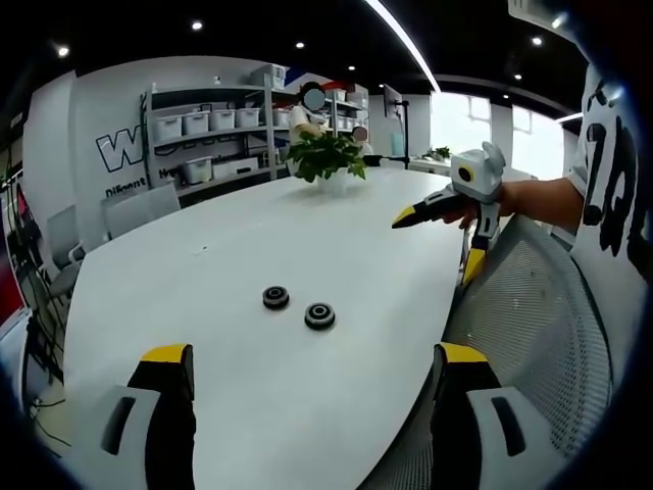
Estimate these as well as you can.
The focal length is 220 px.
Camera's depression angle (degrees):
28
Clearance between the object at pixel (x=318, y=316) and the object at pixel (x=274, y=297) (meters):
0.045
